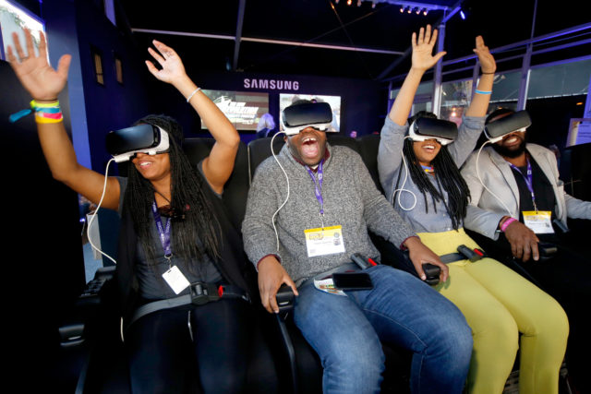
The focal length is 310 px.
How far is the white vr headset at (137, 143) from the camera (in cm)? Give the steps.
Edge pixels: (106, 148), (168, 134)
Actual size ≈ 26.9 cm
Apparent size = sqrt((168 - 106)^2 + (148 - 134)^2) = 64 px
Distance from the camera = focal length * actual size / apparent size = 310 * 26.9 / 64 = 130.3 cm
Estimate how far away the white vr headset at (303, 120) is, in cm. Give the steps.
Edge pixels: (281, 120), (332, 114)
Actual size ≈ 24.9 cm
Apparent size = sqrt((332 - 281)^2 + (120 - 114)^2) = 51 px
Distance from the camera = focal length * actual size / apparent size = 310 * 24.9 / 51 = 151.4 cm
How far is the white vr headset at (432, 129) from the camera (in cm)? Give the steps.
Edge pixels: (408, 127), (458, 133)
Actual size ≈ 27.9 cm
Apparent size = sqrt((458 - 408)^2 + (133 - 127)^2) = 50 px
Distance from the camera = focal length * actual size / apparent size = 310 * 27.9 / 50 = 173.0 cm
